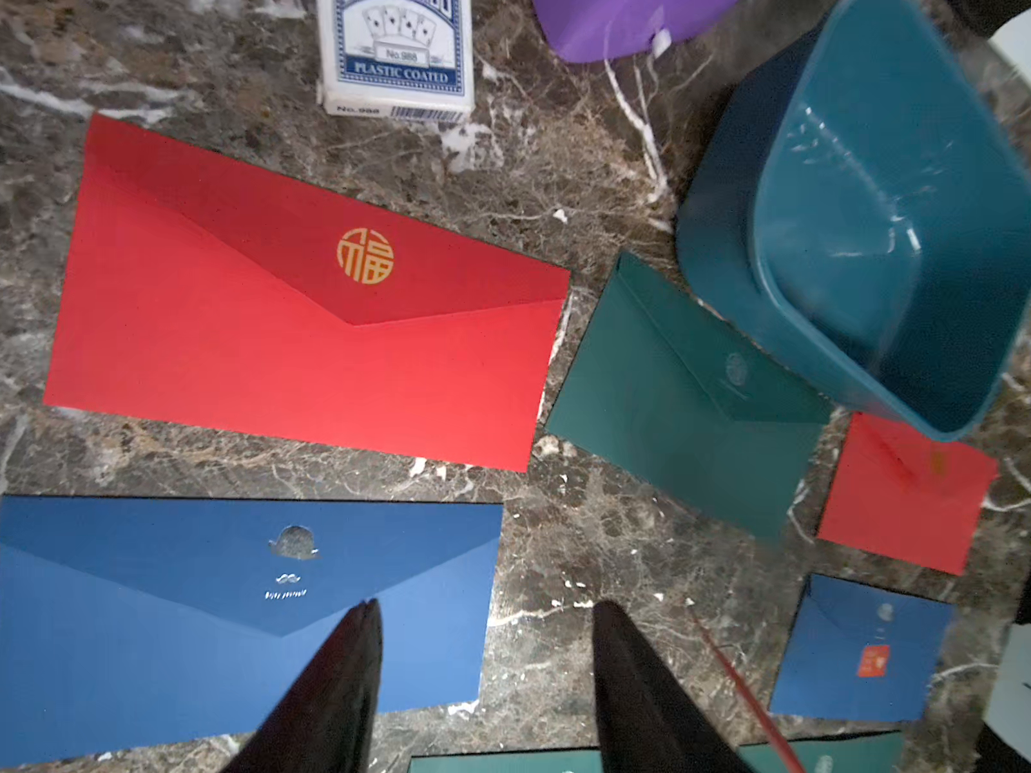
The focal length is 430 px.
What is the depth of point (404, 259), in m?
0.21
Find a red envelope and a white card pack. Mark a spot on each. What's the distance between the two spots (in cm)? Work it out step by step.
Red envelope: at (244, 347), depth ≈ 19.7 cm
White card pack: at (395, 61), depth ≈ 18.6 cm
Gap across the image ≈ 13.4 cm
Depth gap = 19.7 - 18.6 = 1.1 cm
Straight-line distance = √(gap across the image² + depth gap²) = √(13.4² + 1.1²) = 13.4 cm
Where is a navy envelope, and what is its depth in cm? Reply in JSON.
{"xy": [137, 636], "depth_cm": 19.4}
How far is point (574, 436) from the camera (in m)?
0.26
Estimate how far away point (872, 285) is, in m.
0.33
